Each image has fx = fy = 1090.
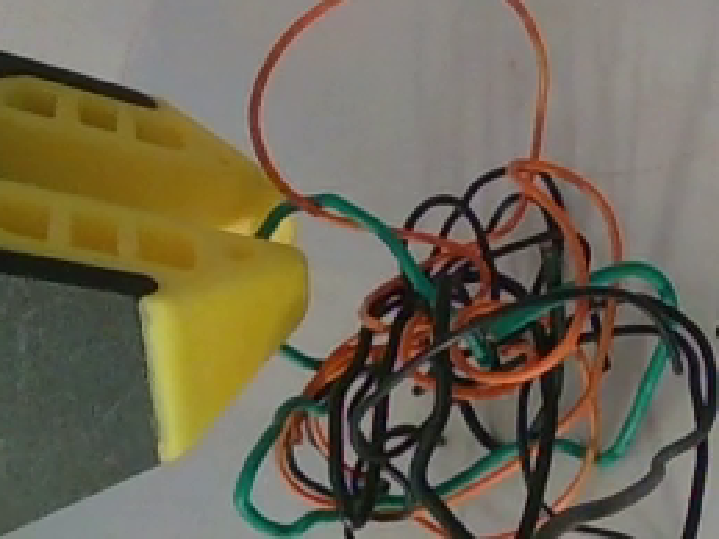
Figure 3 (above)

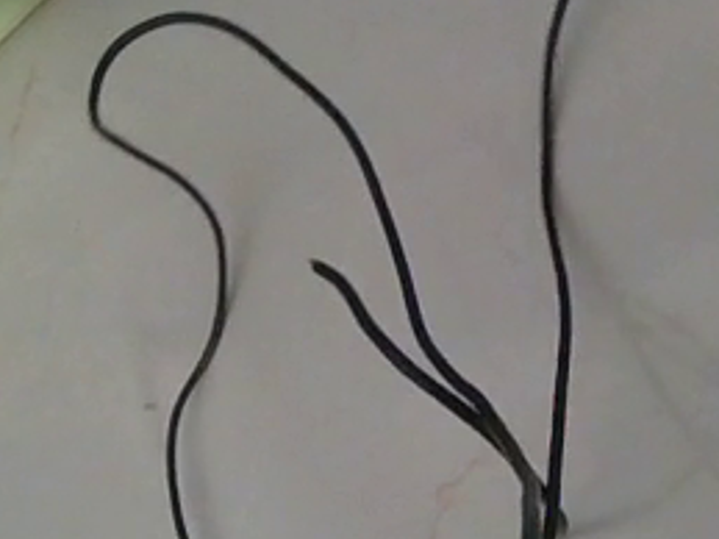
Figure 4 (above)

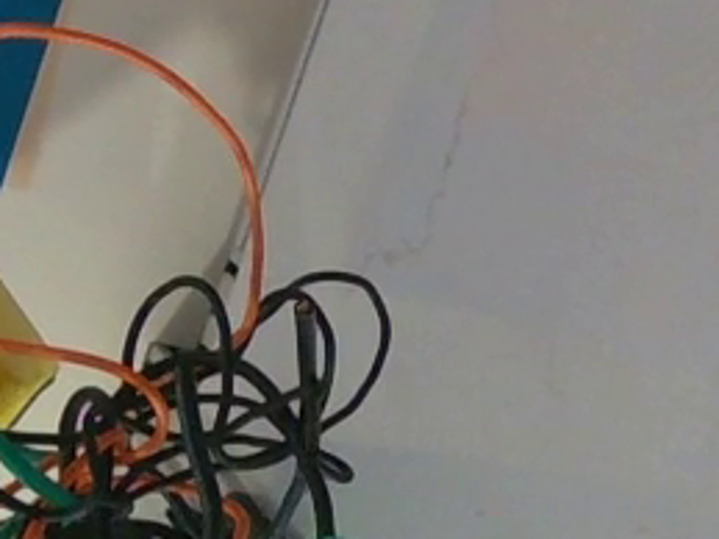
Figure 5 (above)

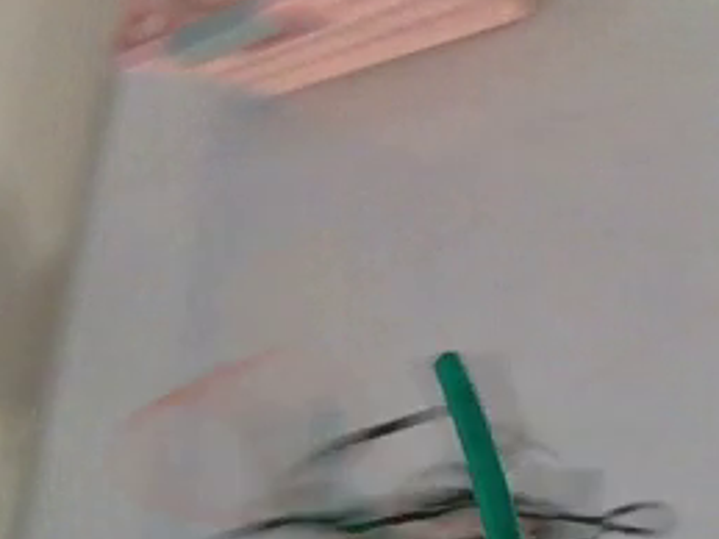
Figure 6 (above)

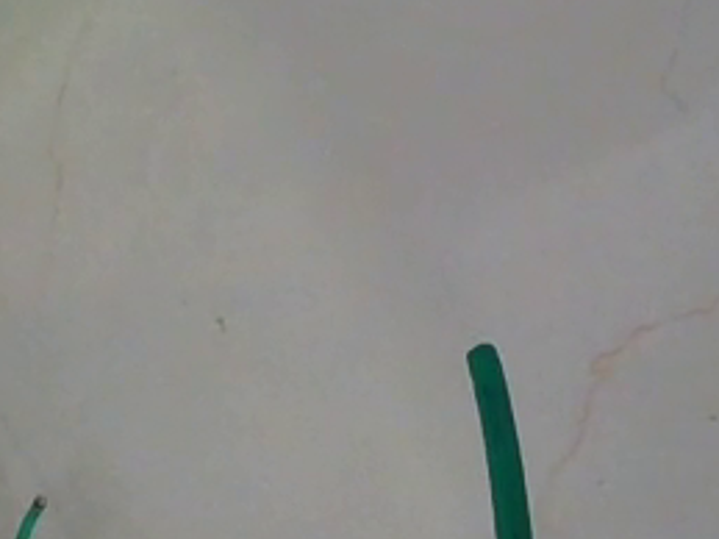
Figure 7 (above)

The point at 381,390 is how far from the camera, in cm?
Somewhere near 20 centimeters.
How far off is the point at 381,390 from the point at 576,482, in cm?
Around 4 centimeters.
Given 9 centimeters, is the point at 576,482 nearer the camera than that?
no
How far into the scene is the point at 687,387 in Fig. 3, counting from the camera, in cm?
Close to 20 centimeters.
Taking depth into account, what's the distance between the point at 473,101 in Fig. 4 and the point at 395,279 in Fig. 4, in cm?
Looks like 3 centimeters.
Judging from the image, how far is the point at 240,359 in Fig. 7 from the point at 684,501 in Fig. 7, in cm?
Looks like 10 centimeters.
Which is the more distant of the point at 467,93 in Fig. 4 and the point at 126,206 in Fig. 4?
The point at 126,206 in Fig. 4 is the farther one.
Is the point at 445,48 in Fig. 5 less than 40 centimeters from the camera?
no
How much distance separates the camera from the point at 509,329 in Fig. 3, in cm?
Roughly 20 centimeters from the viewpoint.
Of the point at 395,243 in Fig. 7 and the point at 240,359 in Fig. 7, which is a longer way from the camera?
Probably the point at 240,359 in Fig. 7.
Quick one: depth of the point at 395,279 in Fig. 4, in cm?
Roughly 20 centimeters.
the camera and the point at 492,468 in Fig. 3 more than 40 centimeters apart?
no
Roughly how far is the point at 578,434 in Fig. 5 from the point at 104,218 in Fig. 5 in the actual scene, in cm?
The distance is about 46 centimeters.
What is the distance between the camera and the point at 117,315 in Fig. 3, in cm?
I'd estimate 17 centimeters.
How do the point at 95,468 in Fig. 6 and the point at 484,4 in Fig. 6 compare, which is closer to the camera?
The nearer one is the point at 484,4 in Fig. 6.
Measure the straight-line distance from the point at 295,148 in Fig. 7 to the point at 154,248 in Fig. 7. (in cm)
Roughly 5 centimeters.
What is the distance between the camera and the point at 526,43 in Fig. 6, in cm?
40 centimeters, roughly.
